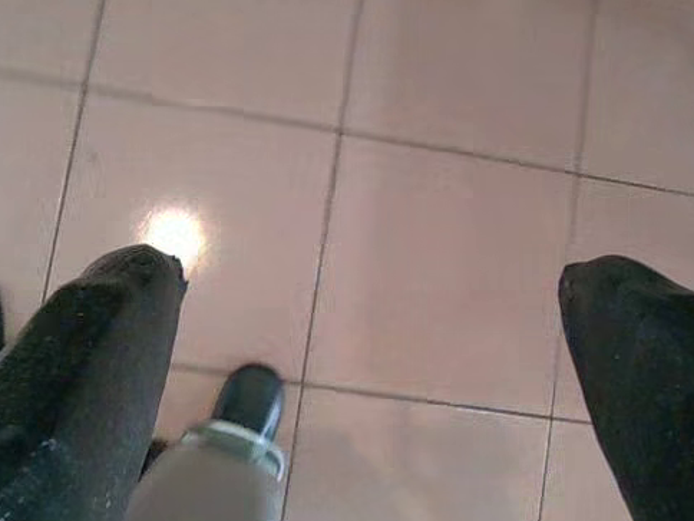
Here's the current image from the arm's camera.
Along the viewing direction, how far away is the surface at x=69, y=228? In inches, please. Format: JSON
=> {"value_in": 24.5}
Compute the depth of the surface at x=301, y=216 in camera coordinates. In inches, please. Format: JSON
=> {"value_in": 25.6}
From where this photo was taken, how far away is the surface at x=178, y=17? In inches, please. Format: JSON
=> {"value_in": 25.8}
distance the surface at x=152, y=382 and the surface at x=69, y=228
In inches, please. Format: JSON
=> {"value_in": 23.7}
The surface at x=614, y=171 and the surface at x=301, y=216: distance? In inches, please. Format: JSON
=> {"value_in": 14.9}
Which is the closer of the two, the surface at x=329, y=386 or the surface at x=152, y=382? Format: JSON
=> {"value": "surface at x=152, y=382"}
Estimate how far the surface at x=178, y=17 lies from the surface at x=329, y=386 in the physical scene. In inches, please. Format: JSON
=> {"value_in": 17.8}
